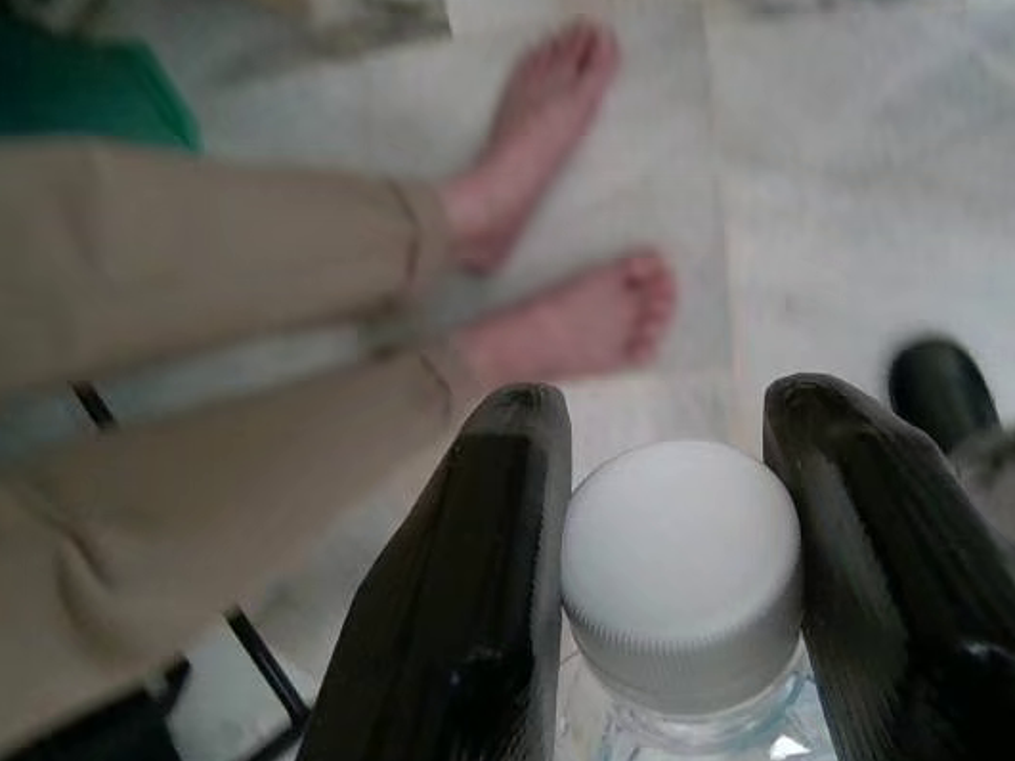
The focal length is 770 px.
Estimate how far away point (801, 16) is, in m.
0.605
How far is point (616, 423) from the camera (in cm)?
66.4
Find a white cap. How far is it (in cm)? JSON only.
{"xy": [681, 530], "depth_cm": 8.3}
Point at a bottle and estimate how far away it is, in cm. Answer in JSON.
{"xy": [689, 698], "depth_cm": 8.1}
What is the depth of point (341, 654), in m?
0.062
